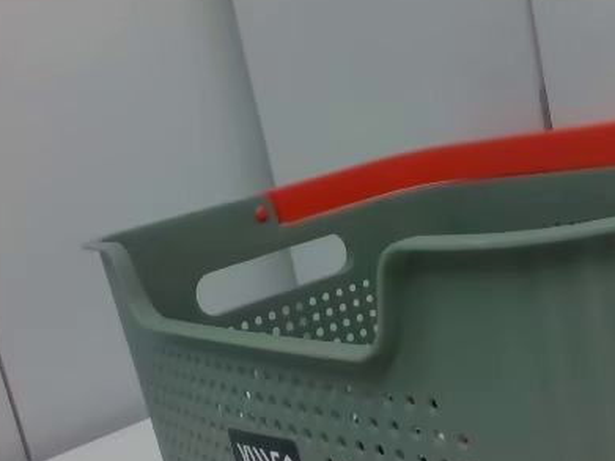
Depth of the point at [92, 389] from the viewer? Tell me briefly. The point at [92, 389] appears at a camera distance of 85.6 cm.
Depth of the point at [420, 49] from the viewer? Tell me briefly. The point at [420, 49] appears at a camera distance of 63.6 cm.
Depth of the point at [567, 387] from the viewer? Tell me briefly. The point at [567, 387] appears at a camera distance of 24.8 cm.
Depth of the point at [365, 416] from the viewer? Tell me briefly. The point at [365, 416] appears at a camera distance of 31.6 cm.
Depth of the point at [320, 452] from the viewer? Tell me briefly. The point at [320, 452] appears at a camera distance of 34.6 cm.
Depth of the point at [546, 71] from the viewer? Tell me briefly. The point at [546, 71] appears at a camera distance of 54.4 cm.
